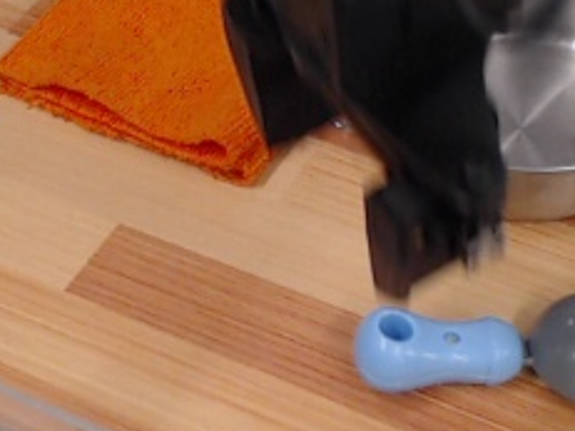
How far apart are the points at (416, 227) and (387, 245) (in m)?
0.015
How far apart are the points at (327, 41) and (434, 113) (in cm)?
2.7
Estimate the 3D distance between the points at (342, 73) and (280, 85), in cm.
6.2
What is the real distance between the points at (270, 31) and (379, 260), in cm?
5.9
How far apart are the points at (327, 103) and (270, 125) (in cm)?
1.7
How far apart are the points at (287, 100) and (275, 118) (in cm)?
0.6
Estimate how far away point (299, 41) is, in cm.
32.8
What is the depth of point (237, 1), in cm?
35.5
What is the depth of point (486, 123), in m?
0.313
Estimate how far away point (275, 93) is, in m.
0.375
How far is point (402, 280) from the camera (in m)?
0.344
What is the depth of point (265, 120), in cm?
38.6
